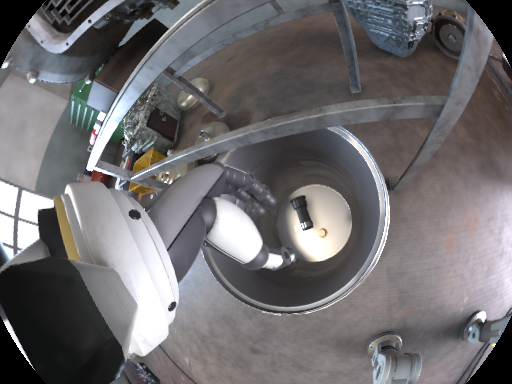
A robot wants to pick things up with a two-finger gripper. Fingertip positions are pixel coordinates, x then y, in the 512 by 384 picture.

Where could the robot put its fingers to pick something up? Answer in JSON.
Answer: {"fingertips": [[295, 217], [313, 211]]}

